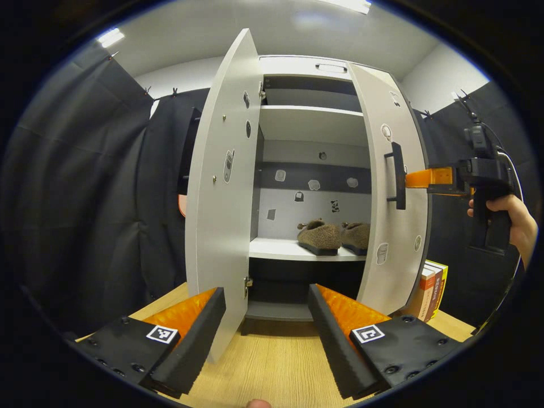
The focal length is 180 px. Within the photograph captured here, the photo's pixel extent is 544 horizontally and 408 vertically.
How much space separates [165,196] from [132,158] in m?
0.34

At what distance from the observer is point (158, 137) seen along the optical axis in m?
0.91

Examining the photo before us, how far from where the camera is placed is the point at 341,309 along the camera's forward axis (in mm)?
97

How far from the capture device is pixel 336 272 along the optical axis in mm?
731

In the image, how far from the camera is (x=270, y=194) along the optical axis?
72.6 cm

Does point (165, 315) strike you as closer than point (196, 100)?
Yes

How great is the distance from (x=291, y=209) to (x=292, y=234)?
0.374ft

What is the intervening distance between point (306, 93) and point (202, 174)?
2.087 ft

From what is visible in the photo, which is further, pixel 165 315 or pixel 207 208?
pixel 207 208

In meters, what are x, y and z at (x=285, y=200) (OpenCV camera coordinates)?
(0.056, -0.014, 0.721)

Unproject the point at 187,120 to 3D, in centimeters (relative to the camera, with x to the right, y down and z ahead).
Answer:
(-52.8, -60.2, 94.5)

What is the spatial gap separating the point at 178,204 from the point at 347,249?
2.848ft

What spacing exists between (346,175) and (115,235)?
1.17 meters

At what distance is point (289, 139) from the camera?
28.29 inches

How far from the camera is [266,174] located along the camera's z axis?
2.384 feet

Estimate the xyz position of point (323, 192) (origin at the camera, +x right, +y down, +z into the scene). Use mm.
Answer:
(210, -51, 711)

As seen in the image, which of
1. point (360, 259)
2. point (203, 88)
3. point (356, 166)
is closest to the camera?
point (360, 259)

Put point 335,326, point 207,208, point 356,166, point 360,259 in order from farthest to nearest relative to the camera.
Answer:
point 356,166 → point 360,259 → point 207,208 → point 335,326

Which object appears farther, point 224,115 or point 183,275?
point 183,275

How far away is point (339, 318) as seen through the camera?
86 millimetres

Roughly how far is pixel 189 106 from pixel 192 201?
115.6 cm

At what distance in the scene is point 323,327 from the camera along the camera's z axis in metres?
0.09

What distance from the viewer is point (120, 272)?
655mm
